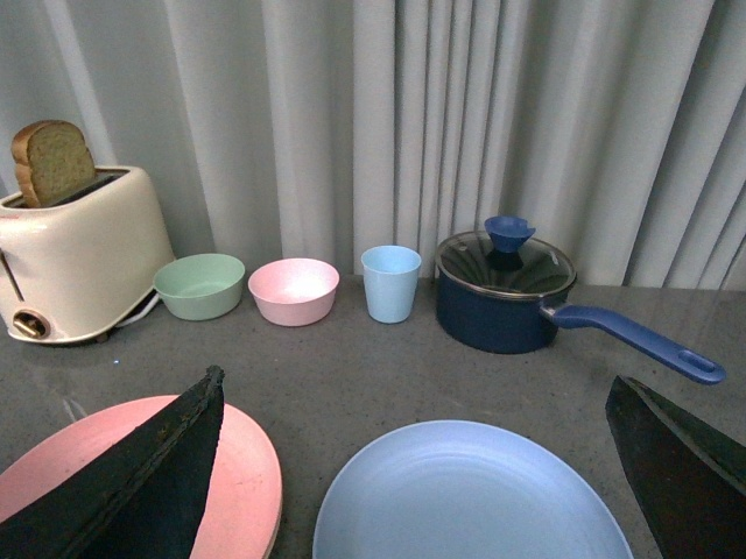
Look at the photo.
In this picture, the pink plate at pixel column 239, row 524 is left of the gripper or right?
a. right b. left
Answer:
b.
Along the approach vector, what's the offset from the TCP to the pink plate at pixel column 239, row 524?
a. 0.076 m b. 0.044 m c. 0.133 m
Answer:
c.
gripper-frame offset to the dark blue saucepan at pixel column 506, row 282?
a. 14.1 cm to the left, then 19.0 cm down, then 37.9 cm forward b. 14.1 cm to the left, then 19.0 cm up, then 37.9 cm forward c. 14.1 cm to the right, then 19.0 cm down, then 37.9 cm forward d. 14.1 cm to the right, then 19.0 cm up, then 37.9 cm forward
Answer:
c.
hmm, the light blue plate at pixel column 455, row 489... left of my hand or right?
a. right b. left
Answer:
a.
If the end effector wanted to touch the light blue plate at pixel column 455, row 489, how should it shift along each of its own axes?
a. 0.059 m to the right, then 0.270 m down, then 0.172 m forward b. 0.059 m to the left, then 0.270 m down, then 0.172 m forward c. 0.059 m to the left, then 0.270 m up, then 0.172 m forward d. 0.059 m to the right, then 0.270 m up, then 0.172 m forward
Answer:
a.
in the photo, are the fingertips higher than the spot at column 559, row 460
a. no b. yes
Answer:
b.
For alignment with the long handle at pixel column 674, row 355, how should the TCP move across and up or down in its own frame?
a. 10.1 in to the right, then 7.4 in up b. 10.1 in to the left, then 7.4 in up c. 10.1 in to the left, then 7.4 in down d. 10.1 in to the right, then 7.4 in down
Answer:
d.
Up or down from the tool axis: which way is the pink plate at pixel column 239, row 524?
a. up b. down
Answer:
b.
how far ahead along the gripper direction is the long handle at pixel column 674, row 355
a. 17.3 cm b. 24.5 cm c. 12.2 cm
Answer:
b.
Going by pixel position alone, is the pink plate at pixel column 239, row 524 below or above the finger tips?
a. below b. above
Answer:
a.
